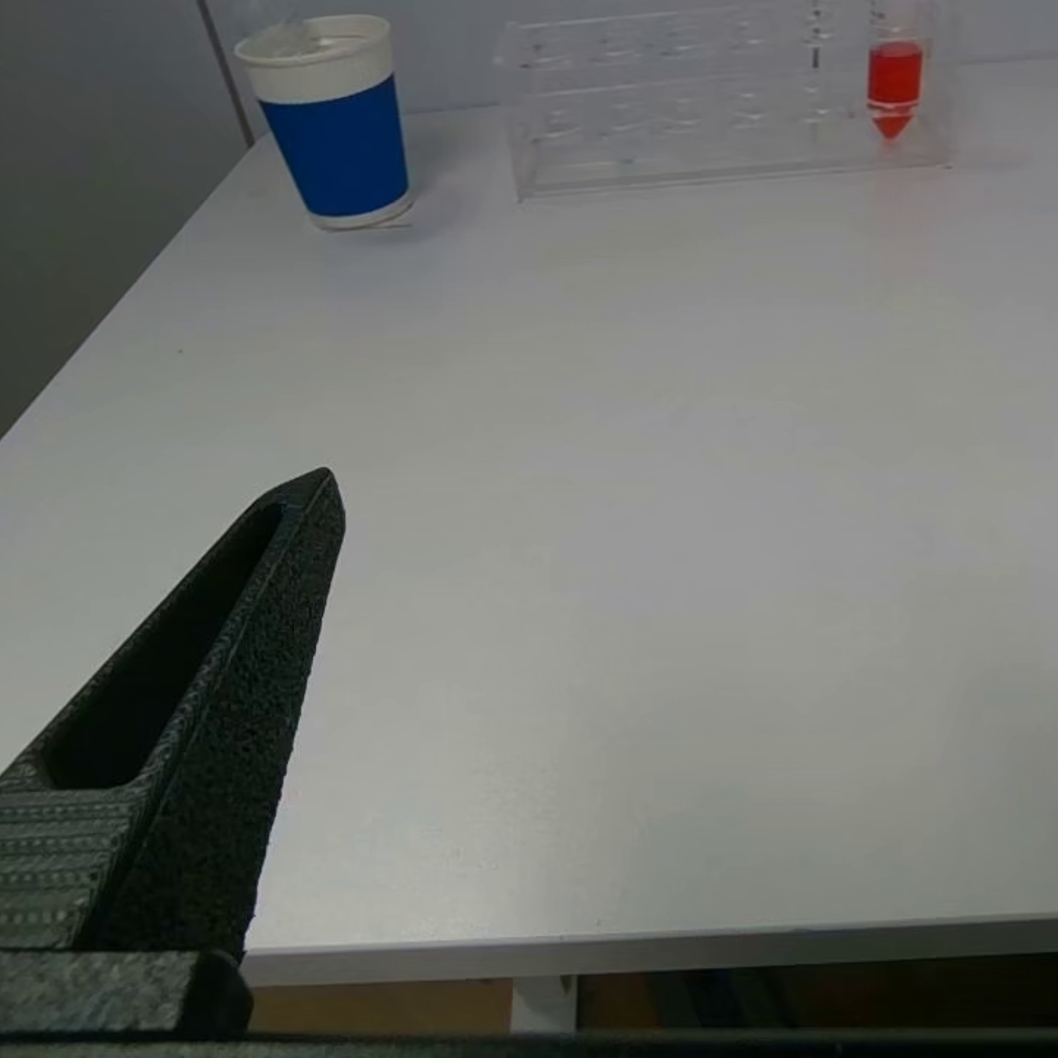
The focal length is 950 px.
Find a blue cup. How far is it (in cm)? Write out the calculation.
Pixel: (337, 124)
Edge pixels: (268, 127), (400, 110)
Size in the image = sqrt((400 - 268)**2 + (127 - 110)**2) = 133 px
True size ~ 6.9 cm
Depth = focal length * true size / size in the image = 950 * 6.9 / 133 = 49.3 cm
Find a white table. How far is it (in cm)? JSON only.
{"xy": [656, 487], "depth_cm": 33.6}
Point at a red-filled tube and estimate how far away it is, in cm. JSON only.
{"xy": [894, 80], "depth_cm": 50.3}
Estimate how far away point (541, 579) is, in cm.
30.6
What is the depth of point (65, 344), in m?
0.885
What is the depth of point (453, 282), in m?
0.475
